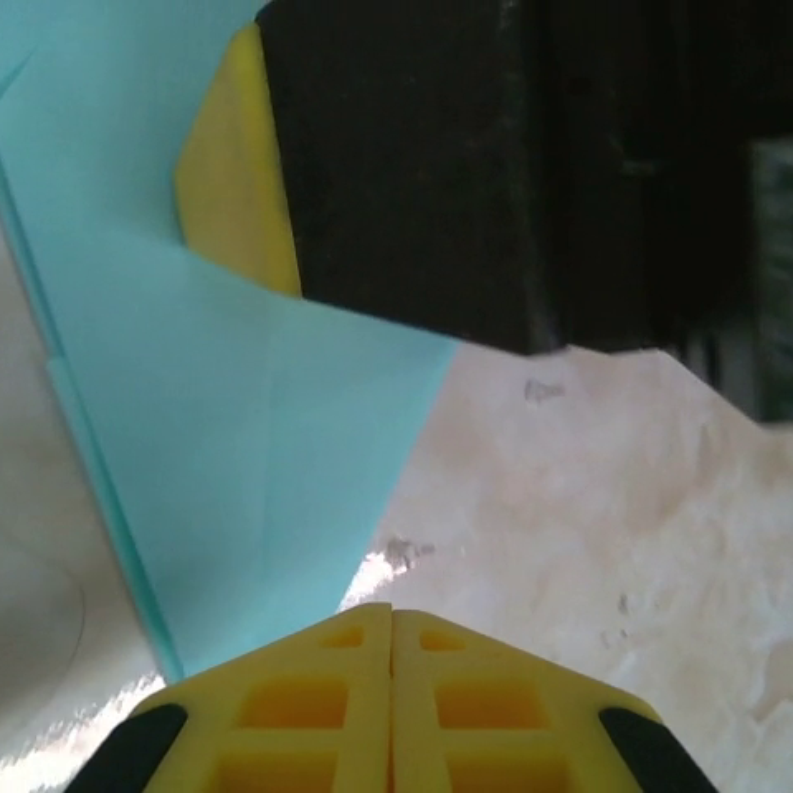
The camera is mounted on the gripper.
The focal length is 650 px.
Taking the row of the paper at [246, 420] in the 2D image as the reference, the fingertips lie below it.
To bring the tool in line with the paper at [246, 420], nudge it left.
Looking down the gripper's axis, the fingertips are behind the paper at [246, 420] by 4.0 cm.
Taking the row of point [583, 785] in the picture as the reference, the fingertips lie above it.
